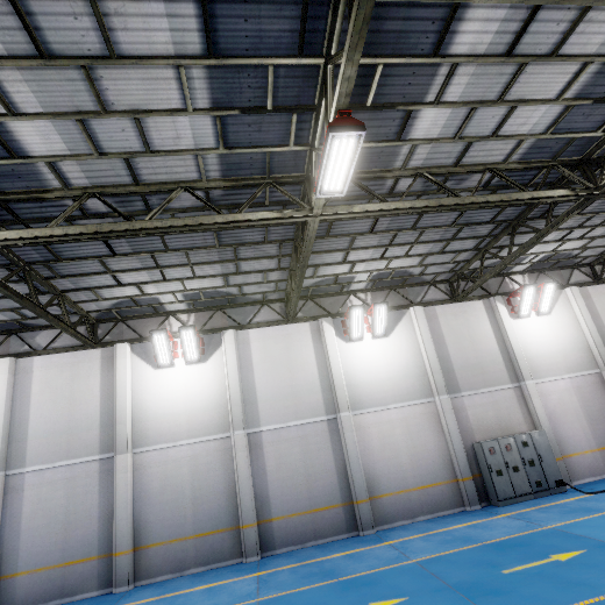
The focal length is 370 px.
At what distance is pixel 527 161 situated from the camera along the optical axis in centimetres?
979

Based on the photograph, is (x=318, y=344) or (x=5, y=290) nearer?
(x=5, y=290)

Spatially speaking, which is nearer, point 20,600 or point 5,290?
point 5,290

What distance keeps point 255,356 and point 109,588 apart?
28.2 ft

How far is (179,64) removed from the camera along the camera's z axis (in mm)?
5934

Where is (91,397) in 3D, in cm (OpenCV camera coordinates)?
(-768, 347, 1360)

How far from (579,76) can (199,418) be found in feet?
46.8

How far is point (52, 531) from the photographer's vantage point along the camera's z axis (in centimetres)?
1197

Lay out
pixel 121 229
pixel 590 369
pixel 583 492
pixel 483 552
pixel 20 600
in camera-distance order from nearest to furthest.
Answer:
pixel 121 229, pixel 483 552, pixel 20 600, pixel 583 492, pixel 590 369

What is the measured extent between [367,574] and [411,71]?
11.2 m

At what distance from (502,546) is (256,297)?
441 inches

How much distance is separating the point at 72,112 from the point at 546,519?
1530 cm

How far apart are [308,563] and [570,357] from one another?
13.9m

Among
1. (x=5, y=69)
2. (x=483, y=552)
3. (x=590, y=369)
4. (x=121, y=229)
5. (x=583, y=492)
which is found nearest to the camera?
(x=5, y=69)

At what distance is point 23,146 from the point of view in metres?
6.92

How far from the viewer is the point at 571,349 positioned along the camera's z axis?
16383 millimetres

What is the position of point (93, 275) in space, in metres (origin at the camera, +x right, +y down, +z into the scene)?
(-6.33, -0.81, 11.40)

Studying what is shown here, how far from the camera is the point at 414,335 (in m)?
15.8

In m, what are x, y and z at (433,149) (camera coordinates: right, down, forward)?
(3.09, -3.59, 8.80)

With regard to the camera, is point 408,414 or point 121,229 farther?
point 408,414

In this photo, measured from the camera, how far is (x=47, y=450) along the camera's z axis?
1281 centimetres

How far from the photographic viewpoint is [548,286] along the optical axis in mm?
16205

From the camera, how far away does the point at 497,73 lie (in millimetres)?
7139
